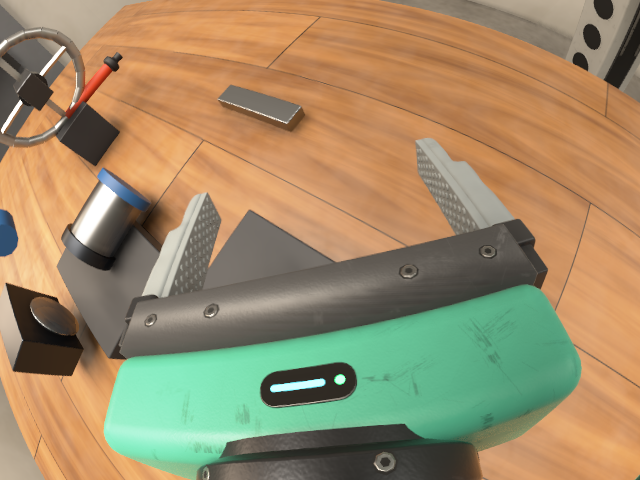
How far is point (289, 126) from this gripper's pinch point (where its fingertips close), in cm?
20.9

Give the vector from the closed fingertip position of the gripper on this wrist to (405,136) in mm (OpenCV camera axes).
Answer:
(94, -78, 154)

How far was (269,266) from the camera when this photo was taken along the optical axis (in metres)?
0.261

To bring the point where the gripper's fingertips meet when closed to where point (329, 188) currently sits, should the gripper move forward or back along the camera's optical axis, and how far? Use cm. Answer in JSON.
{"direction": "forward", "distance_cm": 15.5}

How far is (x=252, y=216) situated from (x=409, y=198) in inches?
5.80

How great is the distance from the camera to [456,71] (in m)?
0.329

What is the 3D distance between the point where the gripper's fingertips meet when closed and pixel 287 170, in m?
0.183

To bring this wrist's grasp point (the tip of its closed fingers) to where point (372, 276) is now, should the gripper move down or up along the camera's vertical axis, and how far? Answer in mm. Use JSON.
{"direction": "down", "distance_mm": 40}

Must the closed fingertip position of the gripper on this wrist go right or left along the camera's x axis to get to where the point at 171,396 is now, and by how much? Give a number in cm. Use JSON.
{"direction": "left", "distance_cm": 2.9}

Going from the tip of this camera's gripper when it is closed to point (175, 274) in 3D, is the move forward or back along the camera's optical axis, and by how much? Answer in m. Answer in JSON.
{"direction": "back", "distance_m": 0.047}

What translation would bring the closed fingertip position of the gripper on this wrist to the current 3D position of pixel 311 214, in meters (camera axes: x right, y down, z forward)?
(-0.004, 0.006, 0.150)

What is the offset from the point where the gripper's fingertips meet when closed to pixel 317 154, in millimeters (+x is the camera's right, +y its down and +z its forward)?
(1, -61, 173)

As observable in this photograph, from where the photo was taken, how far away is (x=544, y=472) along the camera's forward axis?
17.6 cm

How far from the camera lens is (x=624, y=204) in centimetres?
22.7

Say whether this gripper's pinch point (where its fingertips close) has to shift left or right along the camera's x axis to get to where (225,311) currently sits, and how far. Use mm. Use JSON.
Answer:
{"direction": "left", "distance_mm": 20}

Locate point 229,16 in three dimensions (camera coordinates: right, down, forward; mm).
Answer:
(-180, -445, 507)

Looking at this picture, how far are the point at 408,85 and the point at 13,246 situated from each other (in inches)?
18.39

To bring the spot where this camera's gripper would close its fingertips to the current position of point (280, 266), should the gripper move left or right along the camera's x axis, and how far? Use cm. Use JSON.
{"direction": "left", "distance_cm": 2.8}

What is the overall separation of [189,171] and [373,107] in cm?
24.0

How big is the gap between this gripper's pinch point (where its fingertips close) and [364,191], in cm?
15.3
